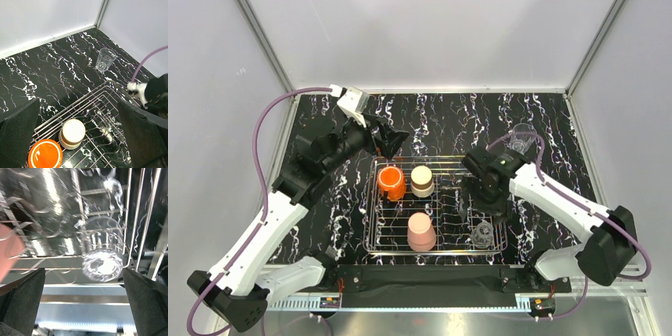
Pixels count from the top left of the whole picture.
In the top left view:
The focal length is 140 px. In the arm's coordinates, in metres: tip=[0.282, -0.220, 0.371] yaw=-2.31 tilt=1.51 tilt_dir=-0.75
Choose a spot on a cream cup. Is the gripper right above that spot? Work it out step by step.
Cream cup: pixel (72, 133)
Spot straight below the gripper: (58, 149)
Offset right in the image ≈ 0.032 m
Offset up in the image ≈ 0.042 m
Image right, in the arm's axes = (cos(yaw), sin(yaw)) = (cos(-2.31), sin(-2.31)) = (-0.674, -0.739)
Image up, in the arm's axes = (-sin(yaw), cos(yaw)) = (0.739, -0.674)
Move = offset right × image right + offset up × image up = 0.032 × (-0.674, -0.739) + 0.042 × (0.739, -0.674) = (0.009, -0.052) m
New position = tip + move = (0.282, -0.220) + (0.009, -0.052) = (0.291, -0.272) m
Length of the move = √(0.009² + (-0.052)²) = 0.053 m
Lined up (within 0.02 m)? 0.053 ≥ 0.02, so no
